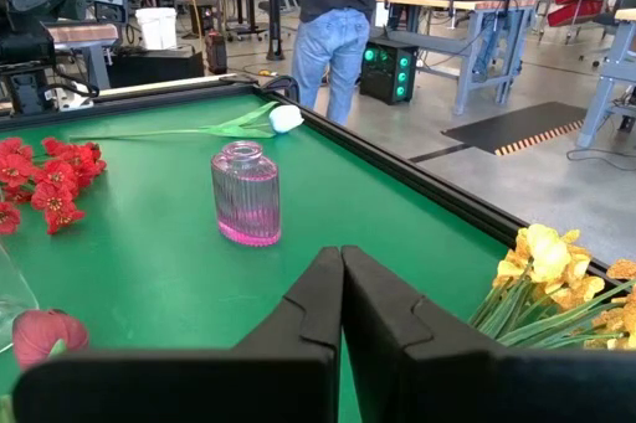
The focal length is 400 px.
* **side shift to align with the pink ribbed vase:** left: 6 cm
